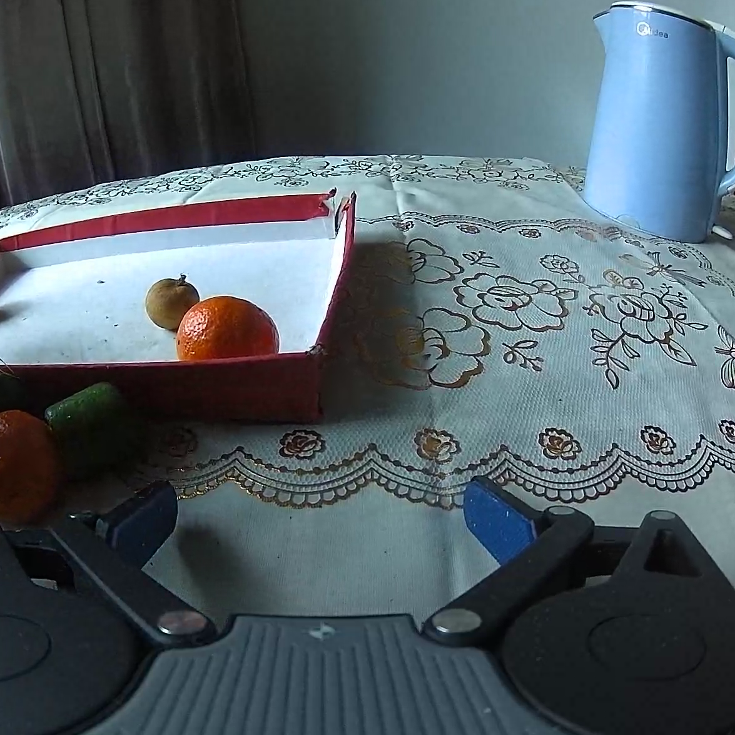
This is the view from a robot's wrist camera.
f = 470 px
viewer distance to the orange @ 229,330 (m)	0.177
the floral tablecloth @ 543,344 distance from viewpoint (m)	0.220
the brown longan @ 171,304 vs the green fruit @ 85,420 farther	brown longan
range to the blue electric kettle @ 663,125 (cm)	29.0
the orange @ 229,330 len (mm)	40
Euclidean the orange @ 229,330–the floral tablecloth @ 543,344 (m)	0.155
